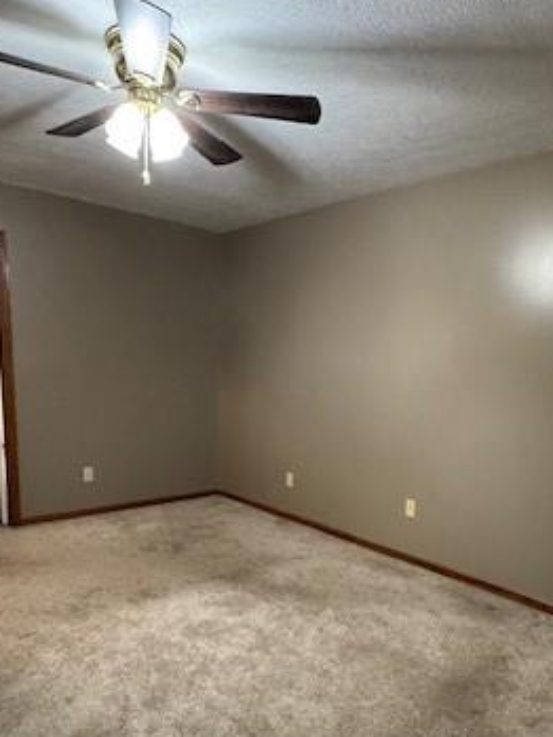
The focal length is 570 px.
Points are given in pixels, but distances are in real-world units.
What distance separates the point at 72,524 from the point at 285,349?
2091 millimetres

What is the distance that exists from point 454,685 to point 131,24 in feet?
8.24

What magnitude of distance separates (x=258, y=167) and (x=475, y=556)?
8.47 ft

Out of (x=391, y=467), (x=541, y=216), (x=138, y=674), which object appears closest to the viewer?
(x=138, y=674)

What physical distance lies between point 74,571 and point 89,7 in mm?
2693

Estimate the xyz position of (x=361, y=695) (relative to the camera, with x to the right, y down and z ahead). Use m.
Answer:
(0.33, 1.28, 2.03)

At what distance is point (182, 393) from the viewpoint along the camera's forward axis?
5055 mm

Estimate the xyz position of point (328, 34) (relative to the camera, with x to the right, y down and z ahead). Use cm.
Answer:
(19, -113, 220)

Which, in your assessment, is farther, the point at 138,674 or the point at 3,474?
the point at 3,474

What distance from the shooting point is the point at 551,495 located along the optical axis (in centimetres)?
288

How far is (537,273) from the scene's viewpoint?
3.03 meters

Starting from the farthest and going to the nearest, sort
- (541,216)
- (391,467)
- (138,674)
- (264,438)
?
(264,438)
(391,467)
(541,216)
(138,674)

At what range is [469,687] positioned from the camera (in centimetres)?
210

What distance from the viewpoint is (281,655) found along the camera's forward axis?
233 centimetres

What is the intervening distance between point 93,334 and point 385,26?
10.3 feet

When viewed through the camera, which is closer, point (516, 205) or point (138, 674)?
point (138, 674)

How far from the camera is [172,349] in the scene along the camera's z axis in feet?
16.4

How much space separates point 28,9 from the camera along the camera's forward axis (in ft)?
7.06

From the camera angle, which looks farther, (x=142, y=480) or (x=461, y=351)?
(x=142, y=480)

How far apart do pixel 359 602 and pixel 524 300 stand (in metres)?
1.84

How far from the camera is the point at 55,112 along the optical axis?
9.66ft

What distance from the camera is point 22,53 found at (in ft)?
8.10

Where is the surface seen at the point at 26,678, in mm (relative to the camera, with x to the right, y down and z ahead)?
(-982, 1229, 2133)
